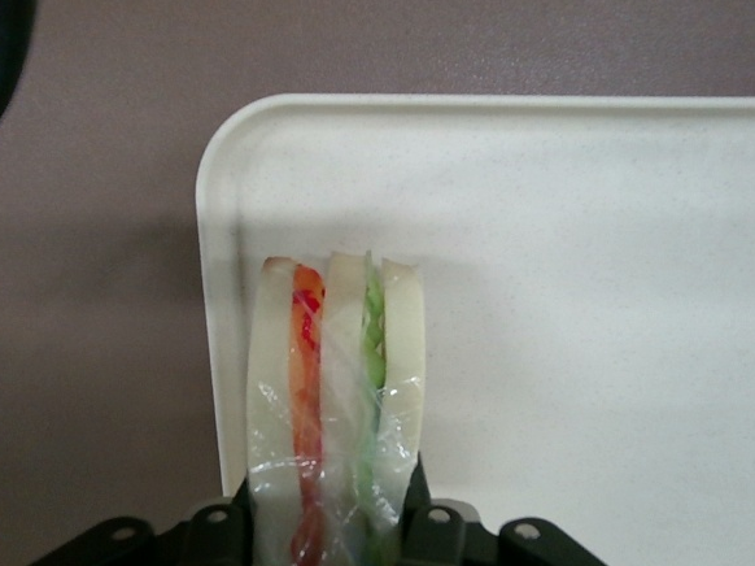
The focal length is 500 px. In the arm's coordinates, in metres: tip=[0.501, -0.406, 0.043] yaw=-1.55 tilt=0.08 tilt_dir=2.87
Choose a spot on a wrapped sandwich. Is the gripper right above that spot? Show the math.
Wrapped sandwich: pixel (335, 396)
Spot straight below the gripper: (342, 474)
Offset right in the picture ≈ 0.001 m
Offset up in the picture ≈ 0.038 m
Picture right, in the arm's axes = (cos(yaw), sin(yaw)) = (cos(-1.55), sin(-1.55)) = (0.021, -1.000)
Picture up, in the arm's axes = (-sin(yaw), cos(yaw)) = (1.000, 0.021)
Move = offset right × picture right + offset up × picture up = 0.001 × (0.021, -1.000) + 0.038 × (1.000, 0.021) = (0.038, 0.000) m
Target = tip + move = (0.501, -0.406) + (0.038, 0.000) = (0.539, -0.406) m
Length of the move = √(0.038² + 0.000²) = 0.038 m
Lined up (within 0.02 m)? 0.038 ≥ 0.02, so no
